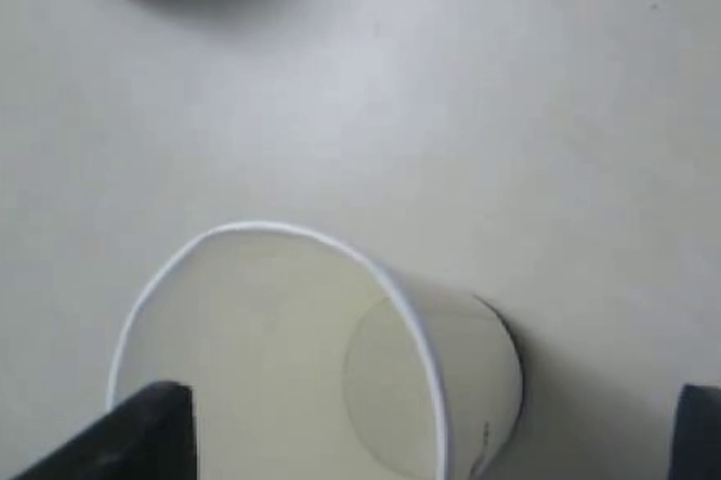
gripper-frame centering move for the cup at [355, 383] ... left by 2.3 centimeters and down by 5.0 centimeters
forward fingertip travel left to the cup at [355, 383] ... 9.8 centimeters
